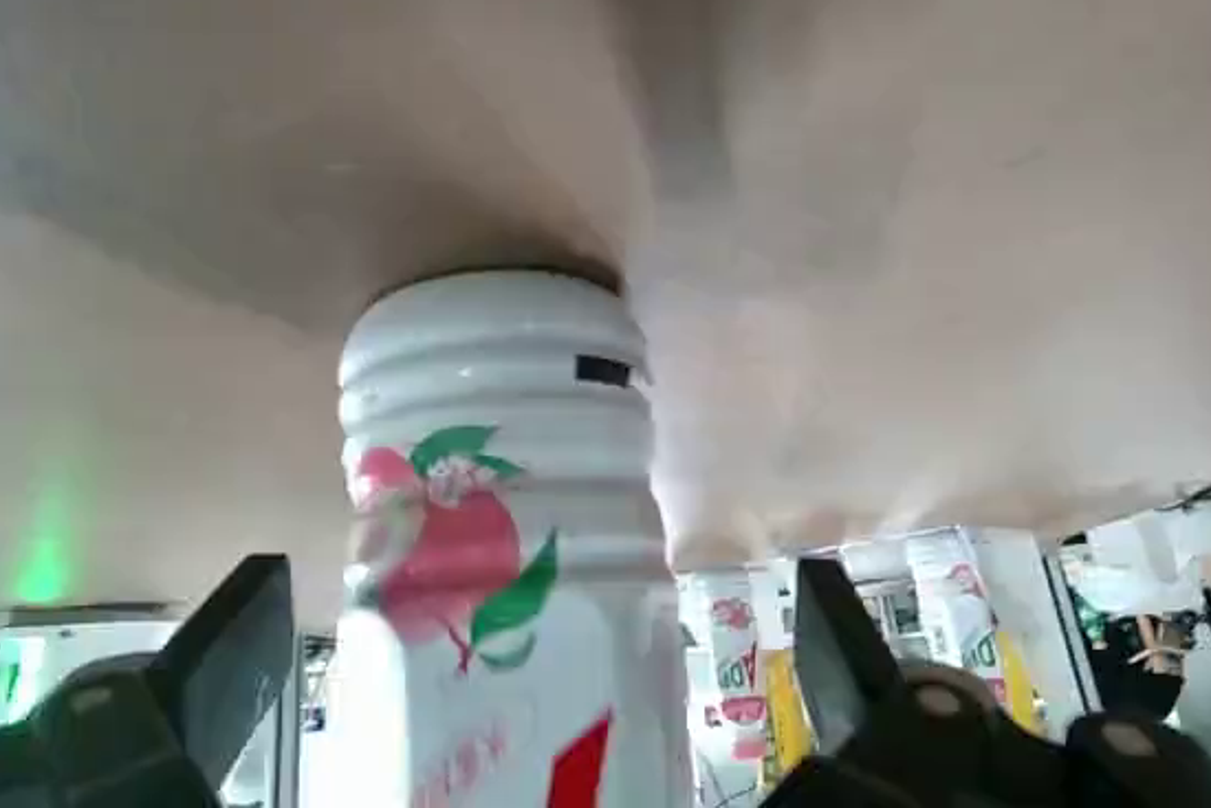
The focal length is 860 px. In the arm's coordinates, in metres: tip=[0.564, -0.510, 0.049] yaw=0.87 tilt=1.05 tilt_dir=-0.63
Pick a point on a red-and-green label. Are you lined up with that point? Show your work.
Red-and-green label: pixel (476, 525)
Going straight down, the gripper lands at: (523, 294)
Error right in the picture ≈ -0.011 m
Error up in the picture ≈ 0.017 m, after correcting for the viewing angle (in raw pixels, the point is below the landing spot)
Picture right, in the arm's axes = (cos(yaw), sin(yaw)) = (cos(0.87), sin(0.87)) = (0.645, 0.764)
Picture up, in the arm's axes = (-sin(yaw), cos(yaw)) = (-0.764, 0.645)
Move = error right × picture right + error up × picture up = -0.011 × (0.645, 0.764) + 0.017 × (-0.764, 0.645) = (-0.020, 0.003) m
Goal = tip + move = (0.564, -0.510) + (-0.020, 0.003) = (0.544, -0.507) m
Distance to move = √((-0.020)² + 0.003²) = 0.02022 m
Lined up (within 0.02 m)? 0.02022 ≥ 0.02, so no
